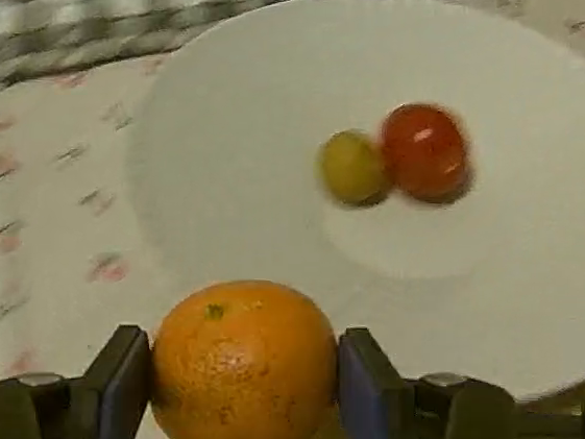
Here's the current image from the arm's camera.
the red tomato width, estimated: 1.3 inches.
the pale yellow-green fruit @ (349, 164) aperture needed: 1.0 inches.
